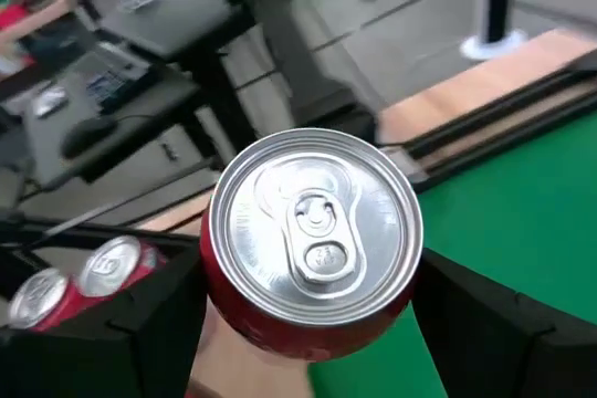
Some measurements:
Is 12 inches more than the distance from the fingertips to the can at (49,302)? Format: JSON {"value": true}
Check whether the canned beverage at (312,228) sits less than 0.55 inches away from the jaw tips. Format: JSON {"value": false}
